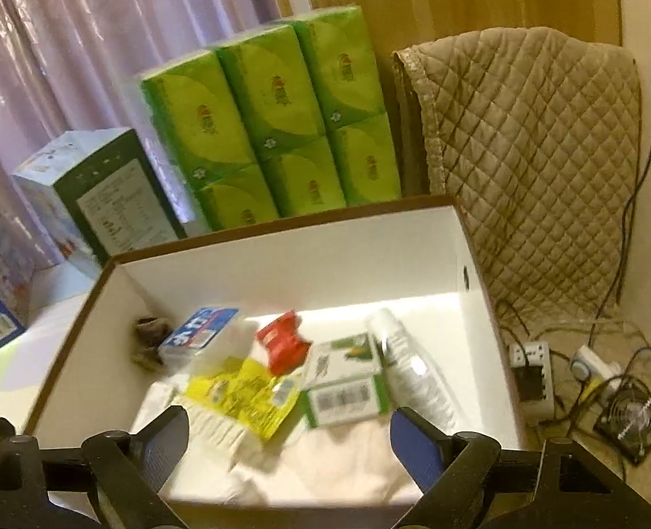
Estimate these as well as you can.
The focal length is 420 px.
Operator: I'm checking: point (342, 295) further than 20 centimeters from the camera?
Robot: yes
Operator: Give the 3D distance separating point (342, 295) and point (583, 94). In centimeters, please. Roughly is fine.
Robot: 49 centimeters
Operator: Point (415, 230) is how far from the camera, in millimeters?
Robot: Around 370 millimeters.
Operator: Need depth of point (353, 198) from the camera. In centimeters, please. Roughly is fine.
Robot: 53 centimeters or so.
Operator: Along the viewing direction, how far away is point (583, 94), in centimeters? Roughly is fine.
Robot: About 52 centimeters.
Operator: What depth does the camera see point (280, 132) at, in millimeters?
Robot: I'd say 442 millimeters.
